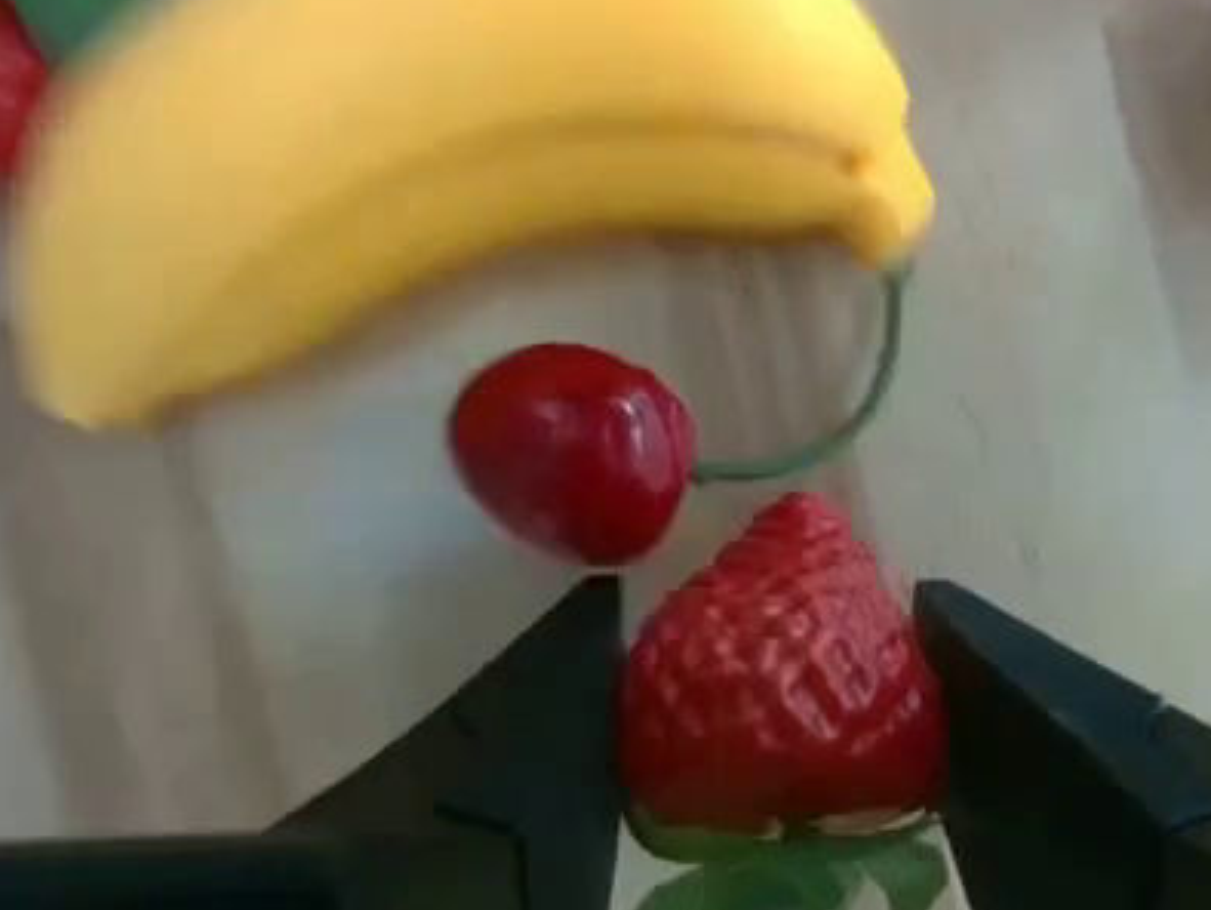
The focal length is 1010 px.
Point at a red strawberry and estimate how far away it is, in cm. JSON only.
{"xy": [773, 696], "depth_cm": 8.5}
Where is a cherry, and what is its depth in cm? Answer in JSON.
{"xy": [573, 450], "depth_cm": 9.9}
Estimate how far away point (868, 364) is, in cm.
12.4
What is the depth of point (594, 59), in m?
0.091
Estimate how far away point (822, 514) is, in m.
0.103
